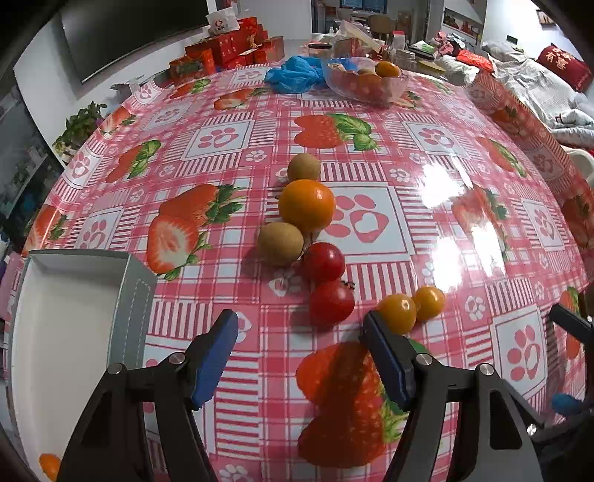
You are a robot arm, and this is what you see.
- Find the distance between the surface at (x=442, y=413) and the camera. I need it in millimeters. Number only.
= 45
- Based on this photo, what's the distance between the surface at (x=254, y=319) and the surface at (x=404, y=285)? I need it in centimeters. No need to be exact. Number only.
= 9
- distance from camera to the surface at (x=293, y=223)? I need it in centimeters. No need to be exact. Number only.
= 14
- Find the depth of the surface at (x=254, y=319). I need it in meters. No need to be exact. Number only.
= 0.13
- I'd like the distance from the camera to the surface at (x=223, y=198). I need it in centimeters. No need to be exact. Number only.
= 18
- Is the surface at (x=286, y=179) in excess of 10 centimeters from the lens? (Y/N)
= Y.
